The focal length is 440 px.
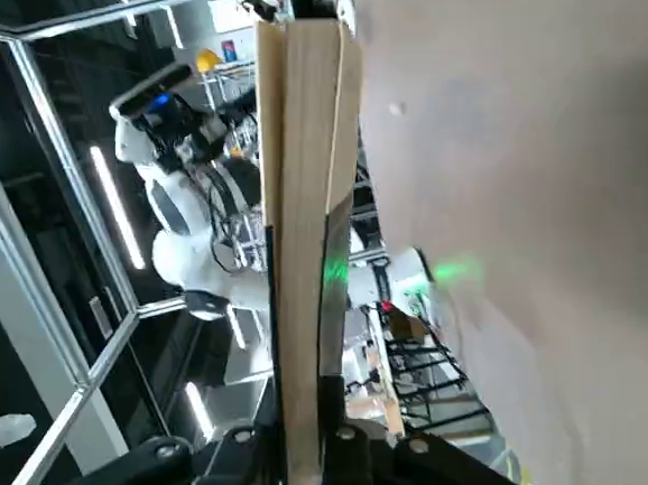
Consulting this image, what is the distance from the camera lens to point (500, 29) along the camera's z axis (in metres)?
0.54

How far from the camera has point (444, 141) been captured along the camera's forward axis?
2.785ft

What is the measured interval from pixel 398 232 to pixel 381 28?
674mm

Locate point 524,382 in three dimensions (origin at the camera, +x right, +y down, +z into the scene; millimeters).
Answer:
(341, 239, 729)

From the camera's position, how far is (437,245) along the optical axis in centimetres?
107.6

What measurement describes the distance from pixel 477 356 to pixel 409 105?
60.2cm

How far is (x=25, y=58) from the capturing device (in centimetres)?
155.1

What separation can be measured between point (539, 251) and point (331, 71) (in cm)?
55.6

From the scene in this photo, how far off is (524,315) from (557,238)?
0.19 meters

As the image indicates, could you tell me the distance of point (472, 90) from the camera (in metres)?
0.67

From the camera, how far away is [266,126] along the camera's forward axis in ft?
0.35

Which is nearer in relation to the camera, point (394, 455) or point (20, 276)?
point (394, 455)

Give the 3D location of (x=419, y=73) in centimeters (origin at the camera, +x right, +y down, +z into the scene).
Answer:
(20.0, -35.3, 89.8)

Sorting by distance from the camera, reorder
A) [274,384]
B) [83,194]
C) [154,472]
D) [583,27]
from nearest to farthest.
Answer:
[154,472] → [274,384] → [583,27] → [83,194]

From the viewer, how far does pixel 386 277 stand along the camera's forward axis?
1.24 meters

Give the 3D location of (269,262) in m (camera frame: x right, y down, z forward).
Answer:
(-0.015, 0.005, 0.117)

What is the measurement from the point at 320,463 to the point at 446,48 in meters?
0.75

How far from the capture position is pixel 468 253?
86.9 centimetres

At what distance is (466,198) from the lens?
0.80 meters

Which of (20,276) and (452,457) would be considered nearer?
(452,457)

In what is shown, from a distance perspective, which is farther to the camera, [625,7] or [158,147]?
[158,147]

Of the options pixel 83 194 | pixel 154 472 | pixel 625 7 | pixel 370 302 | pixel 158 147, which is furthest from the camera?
pixel 83 194

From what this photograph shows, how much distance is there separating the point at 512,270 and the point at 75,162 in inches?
67.10
